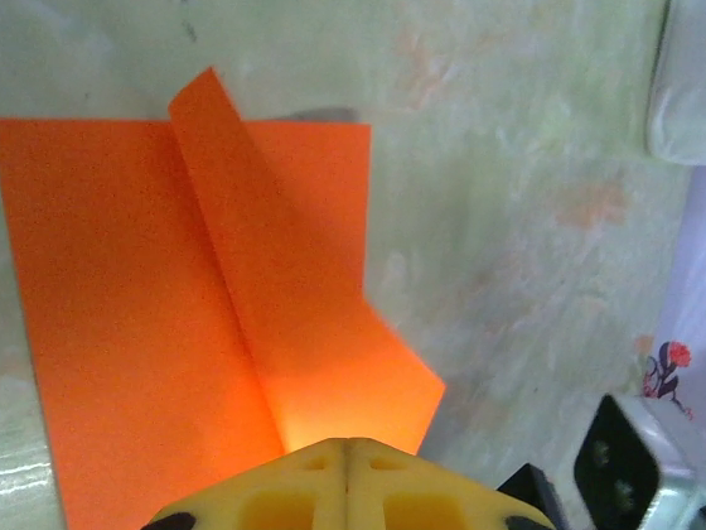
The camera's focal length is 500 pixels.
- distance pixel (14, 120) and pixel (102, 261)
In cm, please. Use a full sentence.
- Measured in 3D, the distance from pixel (14, 120) to pixel (102, 261) is 3.2 cm.
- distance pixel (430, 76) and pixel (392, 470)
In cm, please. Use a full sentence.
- Measured in 3D, the distance from pixel (430, 76) to pixel (392, 470) is 14.5 cm.
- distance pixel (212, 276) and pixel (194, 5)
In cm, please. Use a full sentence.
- Measured in 3D, the distance from pixel (212, 276) to pixel (194, 5) is 6.4 cm.
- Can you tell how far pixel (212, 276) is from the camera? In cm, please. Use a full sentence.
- The camera depth at pixel (212, 276) is 12.8 cm.
